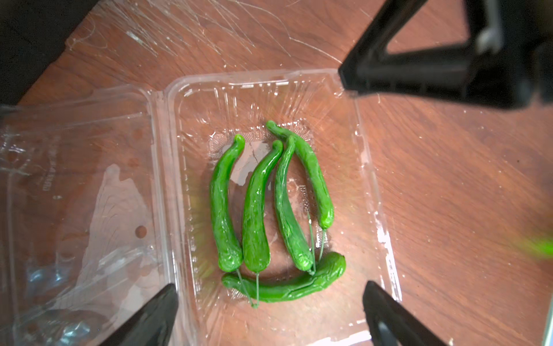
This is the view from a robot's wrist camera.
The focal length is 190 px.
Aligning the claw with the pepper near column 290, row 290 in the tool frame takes 0.01 meters right and 0.06 meters down.
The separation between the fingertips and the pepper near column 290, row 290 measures 0.07 meters.
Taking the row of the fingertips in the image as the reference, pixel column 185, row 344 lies below it.
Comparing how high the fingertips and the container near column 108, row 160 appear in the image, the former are lower.
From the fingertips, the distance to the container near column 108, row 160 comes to 0.16 meters.
